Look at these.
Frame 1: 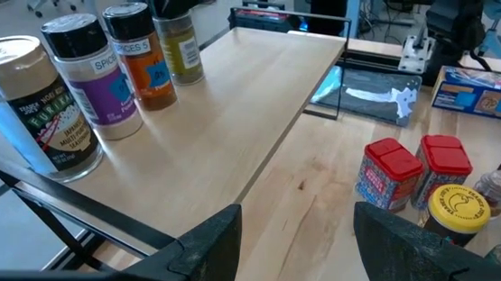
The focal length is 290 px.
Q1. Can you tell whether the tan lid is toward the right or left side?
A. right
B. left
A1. B

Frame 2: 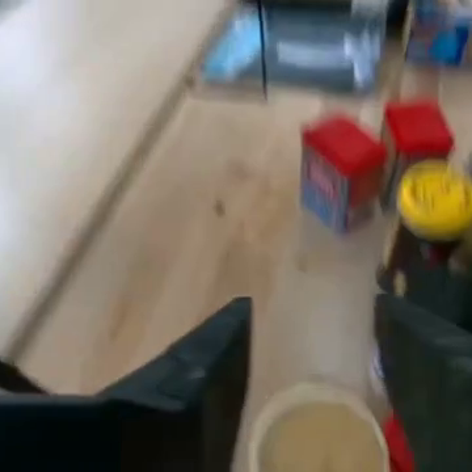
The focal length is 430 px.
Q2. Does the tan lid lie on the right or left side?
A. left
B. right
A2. B

